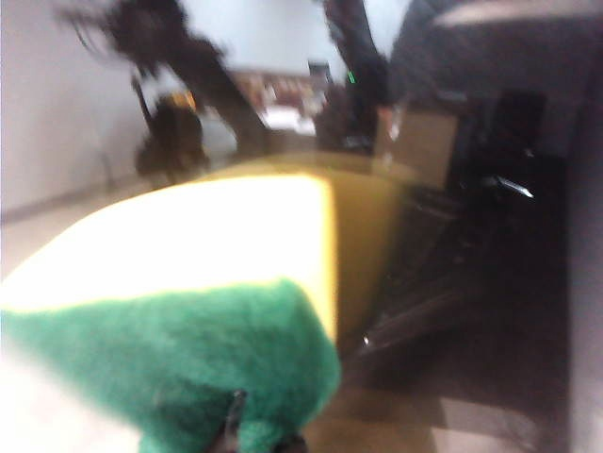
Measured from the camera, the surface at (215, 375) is 0.072 m away.
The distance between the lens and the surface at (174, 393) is 0.074 m.
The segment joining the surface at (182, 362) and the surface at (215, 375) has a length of 0.007 m.
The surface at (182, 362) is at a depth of 0.074 m.
